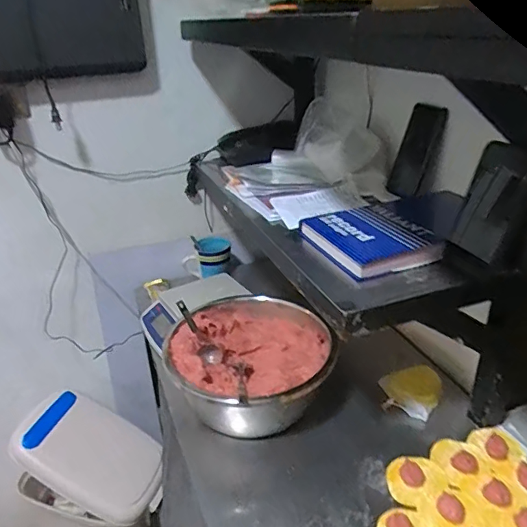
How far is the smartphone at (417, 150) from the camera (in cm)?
87.6
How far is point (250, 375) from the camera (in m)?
0.78
